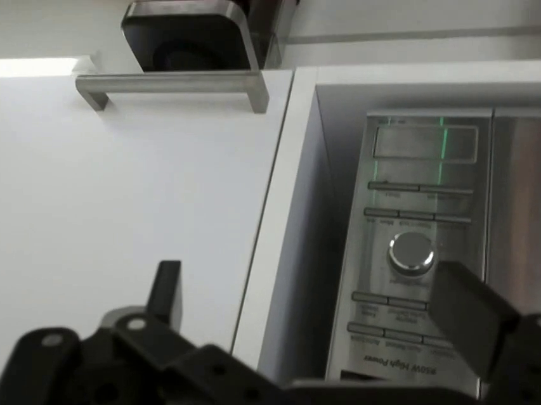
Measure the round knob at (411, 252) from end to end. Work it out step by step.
Real size ~ 2.9 cm
Edge pixels: (411, 232), (411, 276)
Size in pixels = 276 - 232 = 44 px
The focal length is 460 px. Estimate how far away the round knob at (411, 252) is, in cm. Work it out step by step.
Depth = focal length * real size / size in pixels = 460 * 2.9 / 44 = 30.3 cm
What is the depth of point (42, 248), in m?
0.400
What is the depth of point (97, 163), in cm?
42.4
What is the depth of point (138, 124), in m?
0.429
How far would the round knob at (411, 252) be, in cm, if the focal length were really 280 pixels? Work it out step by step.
Depth = focal length * real size / size in pixels = 280 * 2.9 / 44 = 18.5 cm
